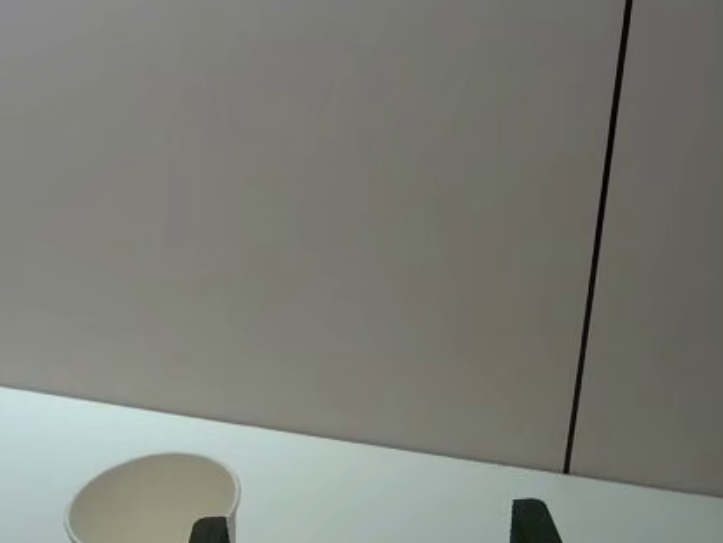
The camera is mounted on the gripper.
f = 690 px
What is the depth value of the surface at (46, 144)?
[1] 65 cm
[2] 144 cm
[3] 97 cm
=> [1]
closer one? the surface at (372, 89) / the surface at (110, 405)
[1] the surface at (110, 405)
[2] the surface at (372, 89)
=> [2]
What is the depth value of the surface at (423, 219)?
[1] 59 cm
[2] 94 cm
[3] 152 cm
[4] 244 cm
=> [1]
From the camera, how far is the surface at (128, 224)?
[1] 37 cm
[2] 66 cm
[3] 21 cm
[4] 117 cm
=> [2]
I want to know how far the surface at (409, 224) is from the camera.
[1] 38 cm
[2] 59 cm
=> [2]
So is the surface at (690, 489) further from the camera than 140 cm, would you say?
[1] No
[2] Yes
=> [1]
